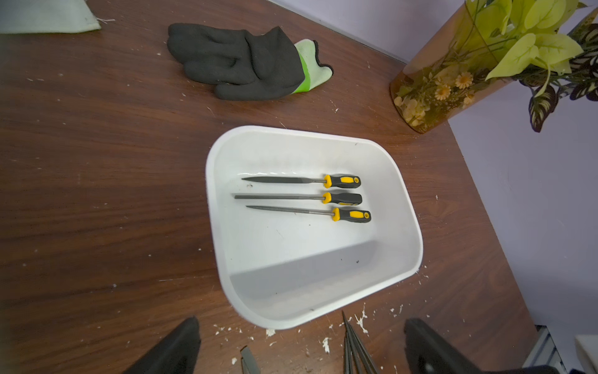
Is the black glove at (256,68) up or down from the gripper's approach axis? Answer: Up
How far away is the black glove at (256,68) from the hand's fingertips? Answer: About 29.4 centimeters
